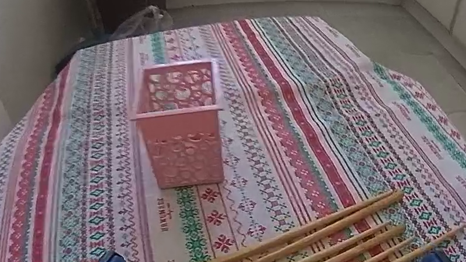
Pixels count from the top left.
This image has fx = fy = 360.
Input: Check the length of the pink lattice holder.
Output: roughly 119 mm
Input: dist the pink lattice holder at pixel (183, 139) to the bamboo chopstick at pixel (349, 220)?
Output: roughly 166 mm
